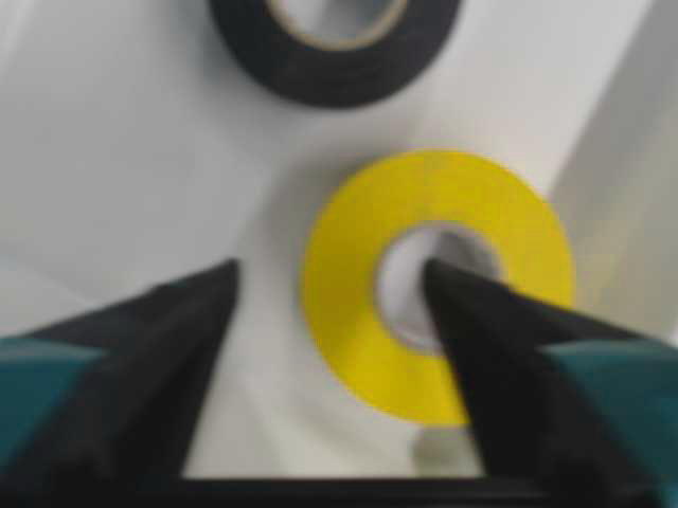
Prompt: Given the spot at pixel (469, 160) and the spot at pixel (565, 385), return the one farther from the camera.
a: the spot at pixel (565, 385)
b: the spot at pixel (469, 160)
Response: b

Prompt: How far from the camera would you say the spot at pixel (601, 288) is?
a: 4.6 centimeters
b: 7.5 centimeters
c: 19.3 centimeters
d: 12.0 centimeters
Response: c

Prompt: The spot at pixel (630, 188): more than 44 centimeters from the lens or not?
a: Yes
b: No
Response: b

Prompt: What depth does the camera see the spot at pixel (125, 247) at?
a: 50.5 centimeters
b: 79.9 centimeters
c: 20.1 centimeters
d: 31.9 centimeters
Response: c

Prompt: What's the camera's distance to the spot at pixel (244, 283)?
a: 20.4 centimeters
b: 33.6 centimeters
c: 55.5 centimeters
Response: a

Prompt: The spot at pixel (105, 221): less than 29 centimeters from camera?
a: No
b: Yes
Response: b

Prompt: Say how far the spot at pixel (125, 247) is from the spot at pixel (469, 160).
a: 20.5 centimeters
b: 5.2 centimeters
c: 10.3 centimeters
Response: c

